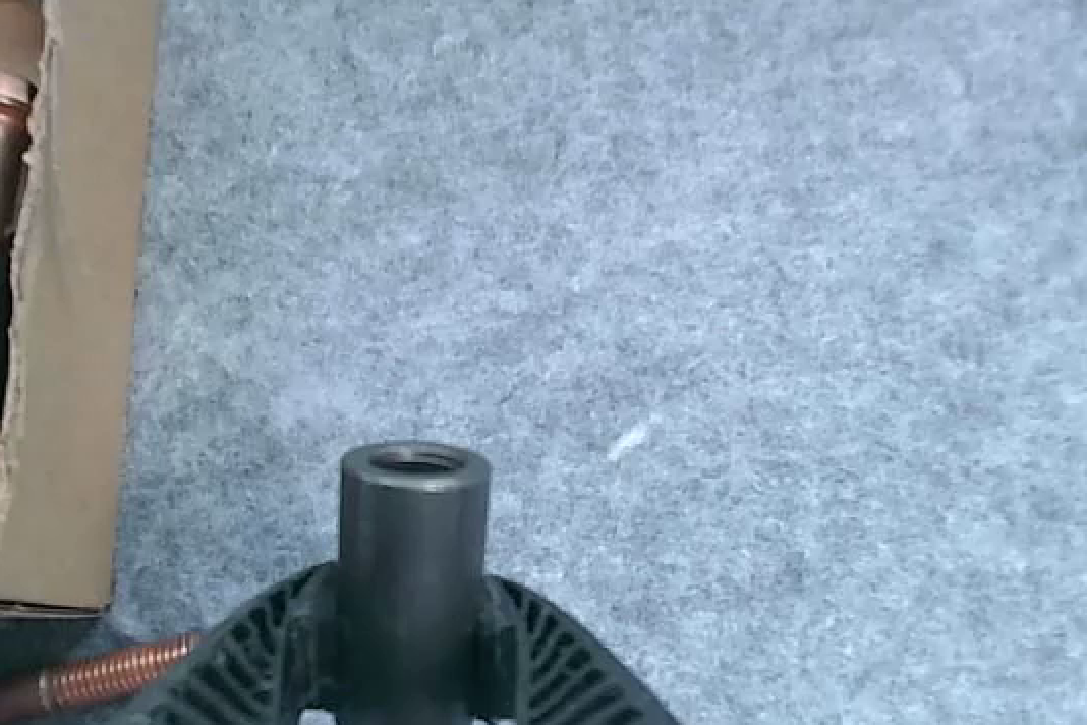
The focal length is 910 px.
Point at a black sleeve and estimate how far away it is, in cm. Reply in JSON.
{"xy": [412, 581], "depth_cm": 10.7}
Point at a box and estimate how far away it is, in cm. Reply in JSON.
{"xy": [72, 339], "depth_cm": 16.8}
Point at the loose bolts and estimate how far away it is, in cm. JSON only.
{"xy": [9, 701], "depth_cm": 17.5}
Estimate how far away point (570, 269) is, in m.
0.197
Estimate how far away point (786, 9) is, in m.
0.209
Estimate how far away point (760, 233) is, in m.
0.197
